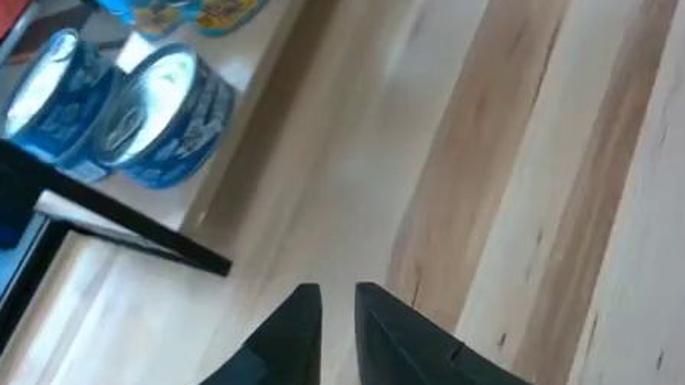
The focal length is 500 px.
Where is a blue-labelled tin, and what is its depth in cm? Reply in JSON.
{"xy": [157, 140], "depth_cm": 26.1}
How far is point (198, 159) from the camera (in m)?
0.28
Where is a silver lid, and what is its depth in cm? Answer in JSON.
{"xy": [157, 90], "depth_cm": 28.6}
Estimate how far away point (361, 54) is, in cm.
31.5
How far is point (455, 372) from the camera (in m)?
0.07
